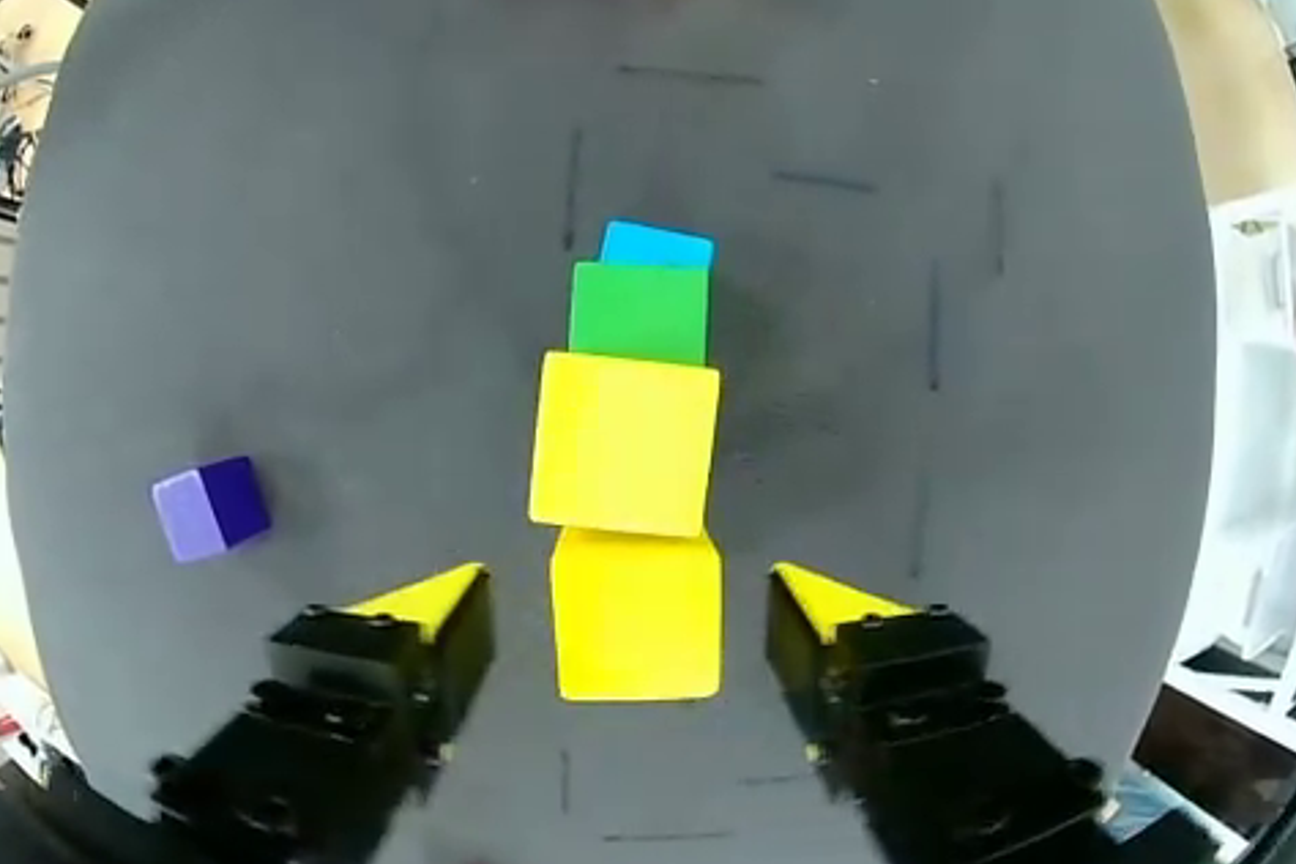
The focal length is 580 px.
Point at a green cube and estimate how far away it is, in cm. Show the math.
Pixel: (646, 315)
Opposite edges: (573, 310), (706, 317)
Size in the image = sqrt((706 - 573)^2 + (317 - 310)^2) = 133 px
Actual size ≈ 2.9 cm
Depth = focal length * actual size / size in the image = 580 * 2.9 / 133 = 12.6 cm
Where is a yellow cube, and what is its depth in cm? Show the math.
Pixel: (622, 427)
Opposite edges: (537, 435), (708, 455)
Size in the image = sqrt((708 - 537)^2 + (455 - 435)^2) = 172 px
Actual size ≈ 2.9 cm
Depth = focal length * actual size / size in the image = 580 * 2.9 / 172 = 9.8 cm
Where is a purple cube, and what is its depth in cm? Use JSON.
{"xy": [209, 507], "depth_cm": 14.6}
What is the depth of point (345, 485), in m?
0.179
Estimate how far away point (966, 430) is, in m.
0.190
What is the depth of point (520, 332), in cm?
18.2
